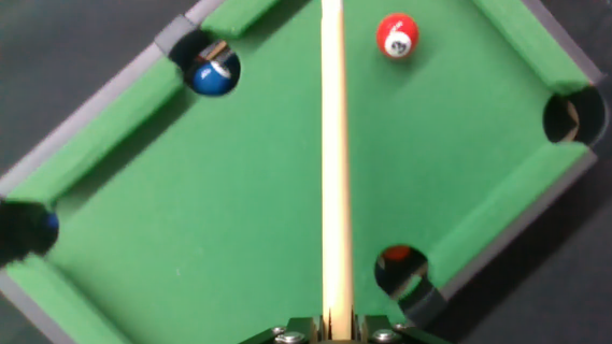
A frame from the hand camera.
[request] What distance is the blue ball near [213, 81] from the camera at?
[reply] 0.304 metres
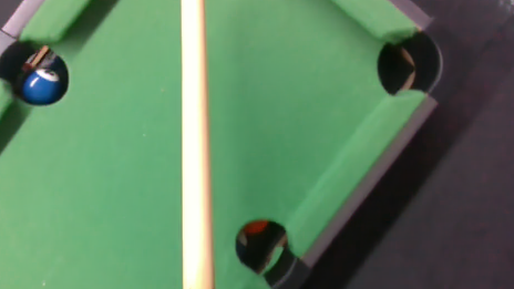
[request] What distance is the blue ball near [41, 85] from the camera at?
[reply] 0.308 metres
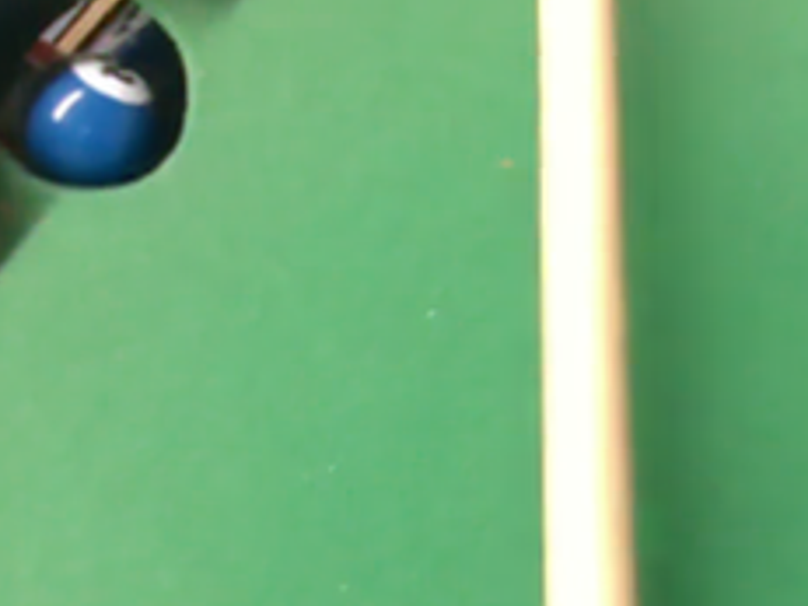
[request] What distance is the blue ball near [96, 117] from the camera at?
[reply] 0.283 metres
